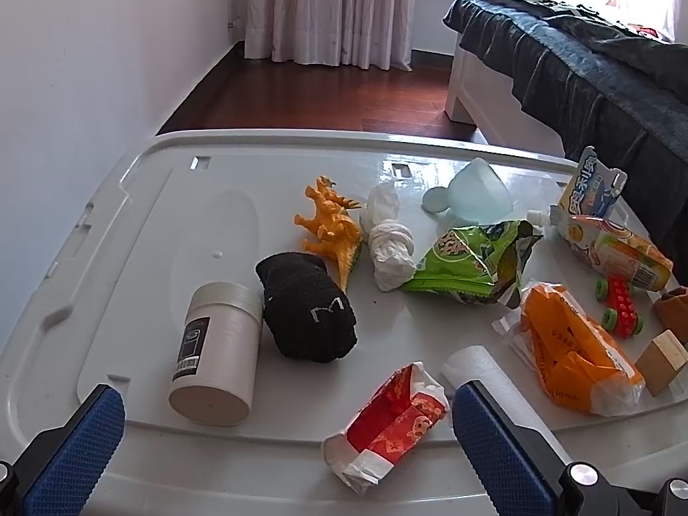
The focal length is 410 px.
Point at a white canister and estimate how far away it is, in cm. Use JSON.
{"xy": [215, 354], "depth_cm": 21.6}
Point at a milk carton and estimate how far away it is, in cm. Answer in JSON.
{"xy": [591, 187], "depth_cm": 33.5}
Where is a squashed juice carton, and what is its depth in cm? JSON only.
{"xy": [615, 244], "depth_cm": 29.3}
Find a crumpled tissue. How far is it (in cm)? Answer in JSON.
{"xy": [388, 237], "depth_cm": 32.0}
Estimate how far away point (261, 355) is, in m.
0.272
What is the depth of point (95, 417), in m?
0.089
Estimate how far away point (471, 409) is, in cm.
9.5
